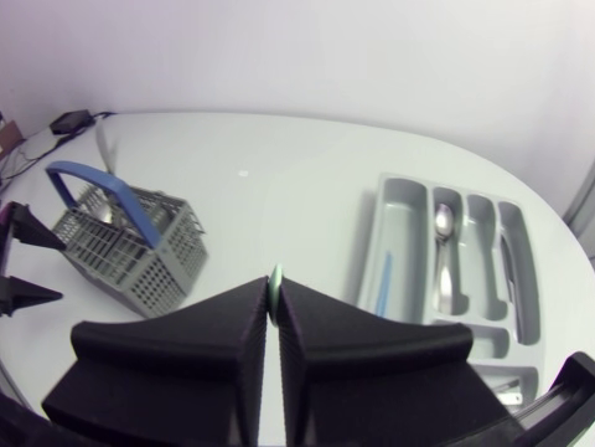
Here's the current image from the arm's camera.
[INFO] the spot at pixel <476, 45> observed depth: 17.5 inches.
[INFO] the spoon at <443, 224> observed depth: 16.6 inches.
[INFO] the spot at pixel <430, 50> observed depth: 19.7 inches.
